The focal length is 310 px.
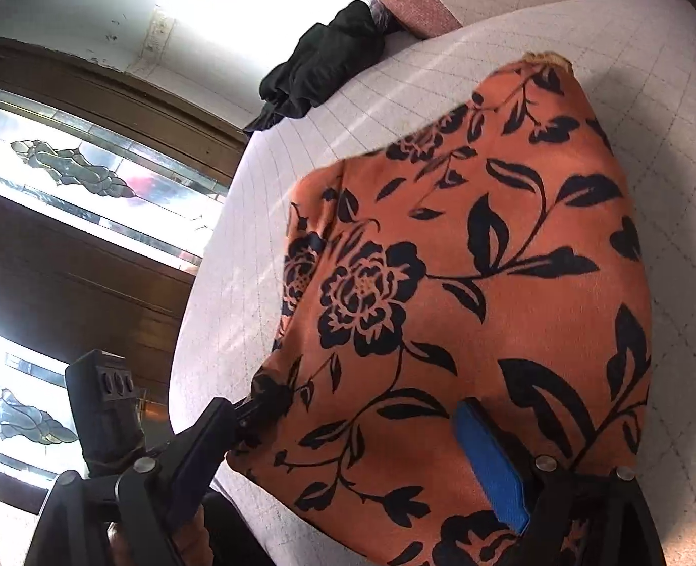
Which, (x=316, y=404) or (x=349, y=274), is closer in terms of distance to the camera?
(x=316, y=404)

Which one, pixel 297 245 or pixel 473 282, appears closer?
pixel 473 282

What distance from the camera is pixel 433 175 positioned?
0.180 m

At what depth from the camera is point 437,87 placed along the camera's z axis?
291mm

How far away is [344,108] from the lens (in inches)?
16.65

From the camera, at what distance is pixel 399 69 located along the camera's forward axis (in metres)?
0.375

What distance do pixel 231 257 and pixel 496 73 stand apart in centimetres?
47.2

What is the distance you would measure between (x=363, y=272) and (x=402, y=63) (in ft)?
1.261

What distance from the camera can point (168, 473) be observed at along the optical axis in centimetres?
6.2

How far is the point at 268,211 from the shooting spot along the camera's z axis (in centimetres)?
46.4

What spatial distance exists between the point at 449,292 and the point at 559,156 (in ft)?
0.287

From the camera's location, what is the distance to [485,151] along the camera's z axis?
0.154 meters

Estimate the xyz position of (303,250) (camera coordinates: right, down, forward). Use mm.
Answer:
(-34, -25, 237)

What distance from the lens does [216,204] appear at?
1063 mm

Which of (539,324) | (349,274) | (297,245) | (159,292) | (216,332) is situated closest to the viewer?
(539,324)

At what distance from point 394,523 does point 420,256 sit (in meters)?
0.130

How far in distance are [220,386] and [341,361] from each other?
0.254 metres

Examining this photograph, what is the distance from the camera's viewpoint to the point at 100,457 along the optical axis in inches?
4.42

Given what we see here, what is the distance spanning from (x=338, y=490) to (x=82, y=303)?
40.31 inches

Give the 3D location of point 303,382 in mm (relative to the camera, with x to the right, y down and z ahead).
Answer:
(-27, 60, 182)

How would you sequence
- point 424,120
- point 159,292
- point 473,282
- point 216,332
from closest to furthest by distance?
1. point 473,282
2. point 424,120
3. point 216,332
4. point 159,292

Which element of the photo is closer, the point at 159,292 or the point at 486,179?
the point at 486,179

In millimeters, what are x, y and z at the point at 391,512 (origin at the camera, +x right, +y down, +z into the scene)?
(20, 98, 107)
